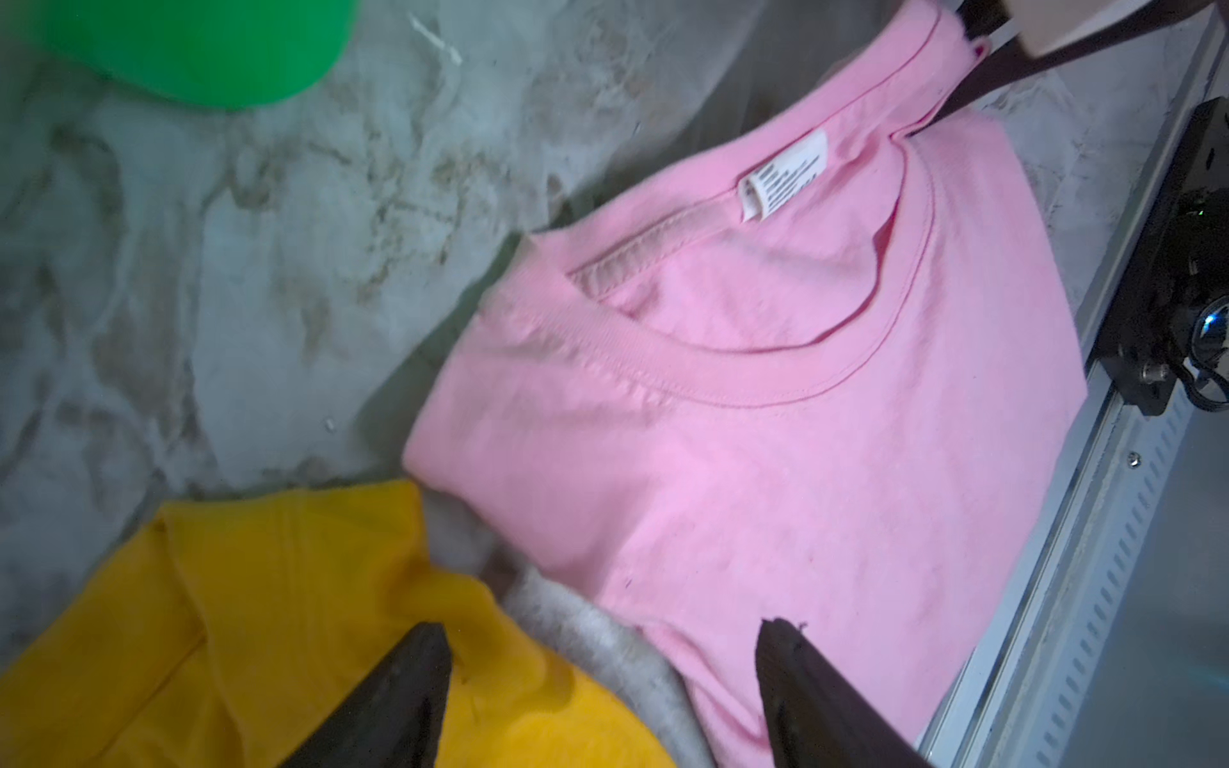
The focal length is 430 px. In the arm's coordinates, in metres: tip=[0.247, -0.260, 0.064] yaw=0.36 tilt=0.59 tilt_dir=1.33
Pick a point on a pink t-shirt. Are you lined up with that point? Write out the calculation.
Pink t-shirt: at (753, 420)
Going straight down, the gripper lands at: (566, 577)
Gap right in the picture ~ 0.065 m
Gap up in the picture ~ 0.042 m
Picture right, in the arm's axes = (cos(yaw), sin(yaw)) = (cos(0.36), sin(0.36)) = (0.936, 0.352)
Picture up, in the arm's axes = (-sin(yaw), cos(yaw)) = (-0.352, 0.936)
Move = gap right * picture right + gap up * picture up = 0.065 * (0.936, 0.352) + 0.042 * (-0.352, 0.936) = (0.046, 0.062) m
Target = tip + move = (0.247, -0.260) + (0.046, 0.062) = (0.293, -0.198) m
Length of the move = sqrt(0.046**2 + 0.062**2) = 0.077 m
Lined up (within 0.02 m)? 0.077 >= 0.02, so no
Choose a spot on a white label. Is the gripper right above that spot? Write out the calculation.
White label: at (778, 180)
Going straight down, the gripper lands at: (566, 577)
Gap right in the picture ~ 0.071 m
Gap up in the picture ~ 0.118 m
Picture right, in the arm's axes = (cos(yaw), sin(yaw)) = (cos(0.36), sin(0.36)) = (0.936, 0.352)
Picture up, in the arm's axes = (-sin(yaw), cos(yaw)) = (-0.352, 0.936)
Move = gap right * picture right + gap up * picture up = 0.071 * (0.936, 0.352) + 0.118 * (-0.352, 0.936) = (0.025, 0.135) m
Target = tip + move = (0.247, -0.260) + (0.025, 0.135) = (0.272, -0.125) m
Length of the move = sqrt(0.025**2 + 0.135**2) = 0.137 m
Lined up (within 0.02 m)? 0.137 >= 0.02, so no
